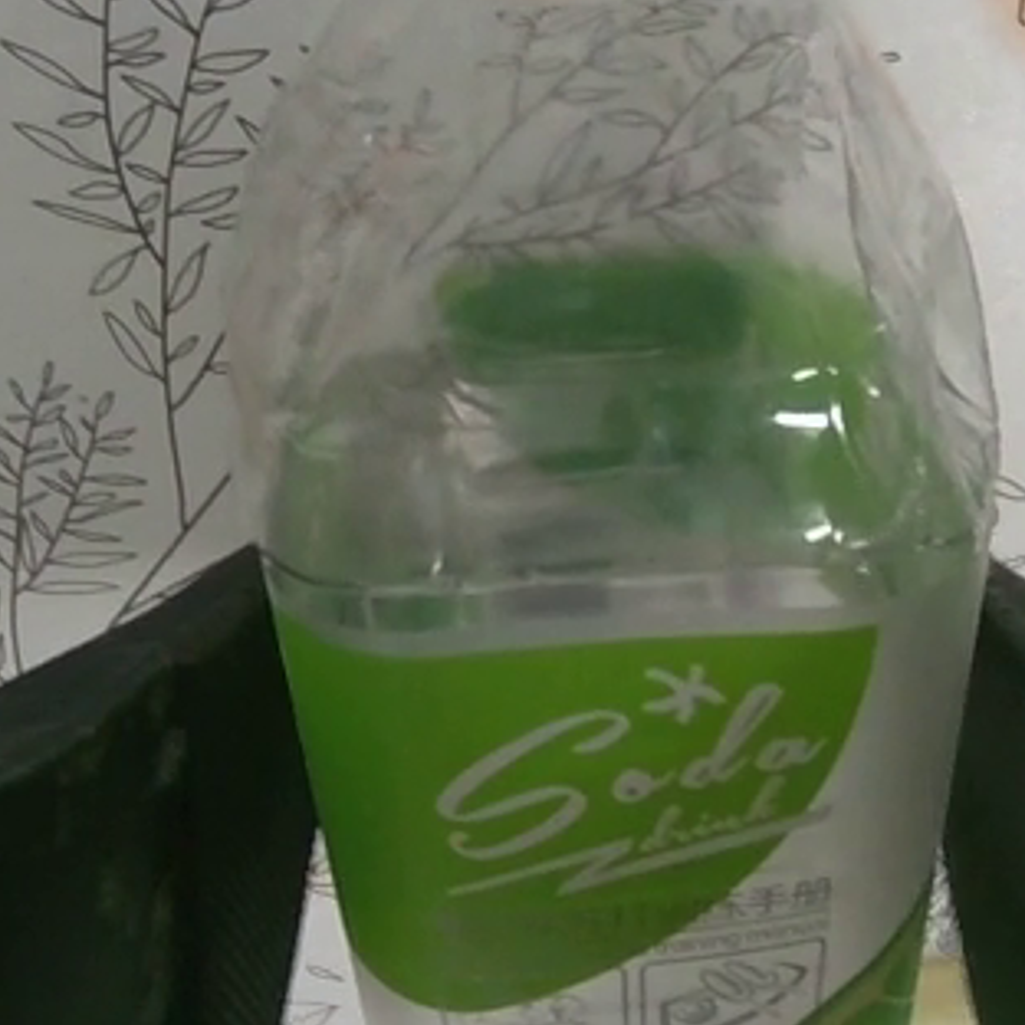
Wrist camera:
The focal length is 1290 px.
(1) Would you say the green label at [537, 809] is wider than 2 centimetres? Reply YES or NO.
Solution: YES
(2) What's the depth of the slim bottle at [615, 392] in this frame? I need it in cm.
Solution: 8.4 centimetres
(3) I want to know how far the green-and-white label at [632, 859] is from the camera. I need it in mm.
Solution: 93 millimetres
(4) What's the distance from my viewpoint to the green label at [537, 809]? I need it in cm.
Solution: 9.0 centimetres
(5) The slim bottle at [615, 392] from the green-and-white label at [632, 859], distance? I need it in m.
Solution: 0.035 metres
